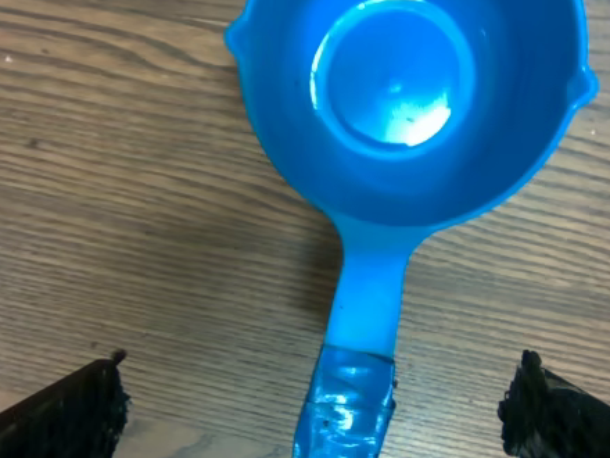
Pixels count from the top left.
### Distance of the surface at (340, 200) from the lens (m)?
0.127

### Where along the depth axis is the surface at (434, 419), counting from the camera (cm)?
18.0

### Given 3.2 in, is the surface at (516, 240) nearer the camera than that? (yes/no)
No.

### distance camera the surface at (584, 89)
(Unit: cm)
10.6

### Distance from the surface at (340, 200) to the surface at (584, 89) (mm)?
67

